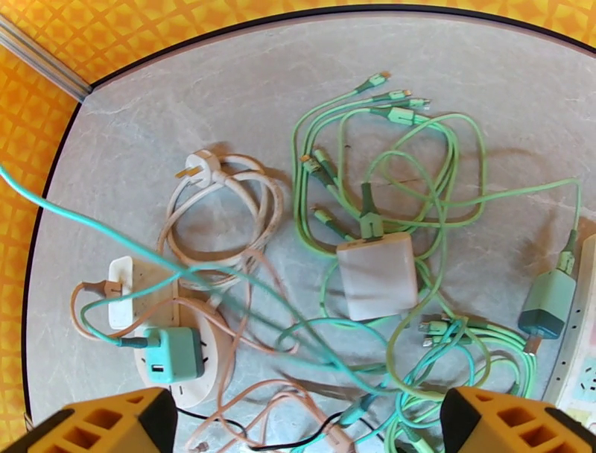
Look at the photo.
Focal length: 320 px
[request] Once the picture is given a quarter turn to the left, is the white socket block @ (377, 271) positioned lower or higher than the teal adapter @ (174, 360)?
[reply] higher
[request] The arm must reach the white socket block @ (377, 271), starting from the teal adapter; which direction across the image is that, right or left?
[reply] right
[request] A caption banner slides in from one edge of the photo. From which edge, top or bottom, must it come to cover the teal adapter before the white socket block @ (377, 271)?
[reply] bottom
[request] If the photo is cropped starting at the lower edge, would the teal adapter be removed before the white socket block @ (377, 271)?
[reply] yes
